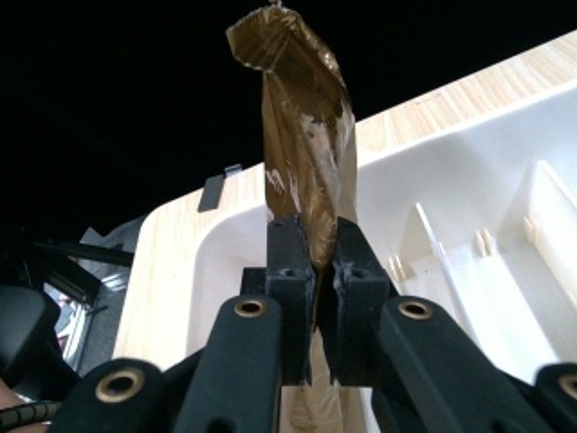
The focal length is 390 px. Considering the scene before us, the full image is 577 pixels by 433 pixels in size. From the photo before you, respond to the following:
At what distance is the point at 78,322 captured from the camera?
1.35m

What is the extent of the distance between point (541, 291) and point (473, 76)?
8.05 inches

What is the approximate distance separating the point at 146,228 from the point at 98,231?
1.08m

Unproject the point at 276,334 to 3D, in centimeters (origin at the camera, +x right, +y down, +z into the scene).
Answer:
(-0.2, 1.9, 6.3)

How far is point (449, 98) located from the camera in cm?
33.2

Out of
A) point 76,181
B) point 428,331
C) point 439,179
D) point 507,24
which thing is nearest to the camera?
point 428,331

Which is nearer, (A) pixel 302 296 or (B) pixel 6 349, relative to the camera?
(A) pixel 302 296

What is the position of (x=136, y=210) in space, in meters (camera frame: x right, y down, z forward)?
(-0.506, -0.021, 1.275)

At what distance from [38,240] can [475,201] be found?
1.38 metres

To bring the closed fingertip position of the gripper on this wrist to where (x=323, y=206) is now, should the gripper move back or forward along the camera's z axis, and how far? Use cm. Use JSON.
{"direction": "back", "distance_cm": 2.6}

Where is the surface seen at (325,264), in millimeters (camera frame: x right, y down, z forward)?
(8, 10, 86)

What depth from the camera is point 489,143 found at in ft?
0.60

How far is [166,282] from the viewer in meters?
0.33

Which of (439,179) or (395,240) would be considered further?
(395,240)

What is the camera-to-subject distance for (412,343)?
6.1cm

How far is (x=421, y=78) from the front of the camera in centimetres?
94.6

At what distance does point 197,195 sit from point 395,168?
25.0 centimetres

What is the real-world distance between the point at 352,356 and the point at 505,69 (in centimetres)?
33.1

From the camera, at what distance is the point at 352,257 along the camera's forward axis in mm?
84

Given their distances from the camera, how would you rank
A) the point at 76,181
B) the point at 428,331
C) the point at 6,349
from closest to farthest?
1. the point at 428,331
2. the point at 6,349
3. the point at 76,181

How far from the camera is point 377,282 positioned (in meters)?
0.08

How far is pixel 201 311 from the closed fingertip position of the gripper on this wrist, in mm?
94

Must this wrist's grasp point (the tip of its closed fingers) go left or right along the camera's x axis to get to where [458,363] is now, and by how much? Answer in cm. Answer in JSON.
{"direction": "right", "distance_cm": 2.1}

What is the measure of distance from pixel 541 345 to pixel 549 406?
16.8 centimetres

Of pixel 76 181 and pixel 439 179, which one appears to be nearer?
pixel 439 179

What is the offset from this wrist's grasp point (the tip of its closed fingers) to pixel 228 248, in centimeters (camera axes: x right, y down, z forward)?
(-3.7, 1.1, 10.1)

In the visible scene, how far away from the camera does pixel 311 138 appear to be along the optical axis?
86 mm
